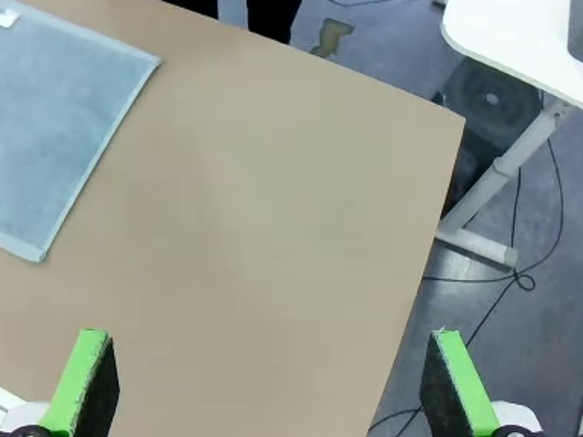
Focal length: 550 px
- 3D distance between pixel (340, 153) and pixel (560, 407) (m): 1.29
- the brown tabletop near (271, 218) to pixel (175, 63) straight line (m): 0.27
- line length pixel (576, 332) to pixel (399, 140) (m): 1.24
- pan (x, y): not in view
